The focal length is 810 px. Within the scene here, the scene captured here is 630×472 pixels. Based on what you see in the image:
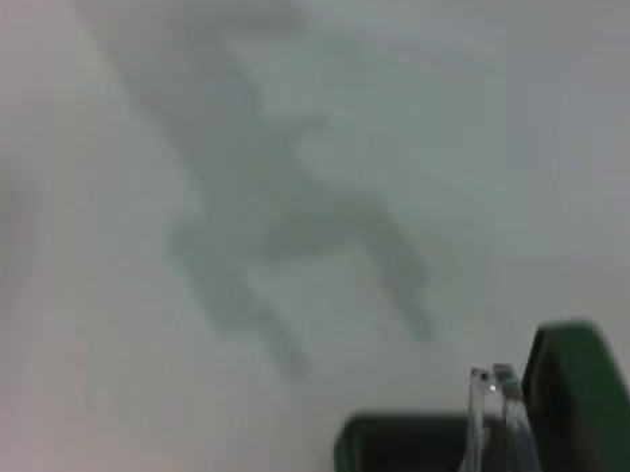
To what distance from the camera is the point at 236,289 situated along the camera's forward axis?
1.026 ft

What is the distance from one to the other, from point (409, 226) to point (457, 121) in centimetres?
9.5

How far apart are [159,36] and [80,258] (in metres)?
0.16

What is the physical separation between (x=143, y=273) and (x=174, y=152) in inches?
2.84

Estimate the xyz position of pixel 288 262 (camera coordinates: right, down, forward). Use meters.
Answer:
(-0.011, 0.011, 0.330)

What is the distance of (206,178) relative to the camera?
35.2 centimetres

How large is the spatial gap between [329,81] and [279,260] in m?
0.14

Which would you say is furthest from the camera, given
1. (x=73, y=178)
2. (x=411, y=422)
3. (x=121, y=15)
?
(x=121, y=15)

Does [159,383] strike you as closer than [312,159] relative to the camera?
Yes

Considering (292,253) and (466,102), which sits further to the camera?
(466,102)

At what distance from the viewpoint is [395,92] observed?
1.435 feet

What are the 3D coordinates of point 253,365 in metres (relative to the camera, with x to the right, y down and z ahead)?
(-0.022, 0.046, 0.291)

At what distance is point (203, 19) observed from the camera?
441 millimetres

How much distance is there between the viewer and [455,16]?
513 mm

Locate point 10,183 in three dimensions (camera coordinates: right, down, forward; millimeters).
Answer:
(-117, -20, 319)

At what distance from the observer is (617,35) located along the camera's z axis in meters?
0.55

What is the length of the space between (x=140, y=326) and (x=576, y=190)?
24.0 centimetres

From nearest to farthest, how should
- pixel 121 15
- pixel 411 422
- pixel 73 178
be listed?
1. pixel 411 422
2. pixel 73 178
3. pixel 121 15

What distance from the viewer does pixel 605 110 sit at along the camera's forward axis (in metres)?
0.48

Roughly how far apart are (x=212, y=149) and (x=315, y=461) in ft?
0.51

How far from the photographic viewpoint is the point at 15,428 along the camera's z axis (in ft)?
0.82

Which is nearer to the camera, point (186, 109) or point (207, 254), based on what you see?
point (207, 254)

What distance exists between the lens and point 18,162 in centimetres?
32.8
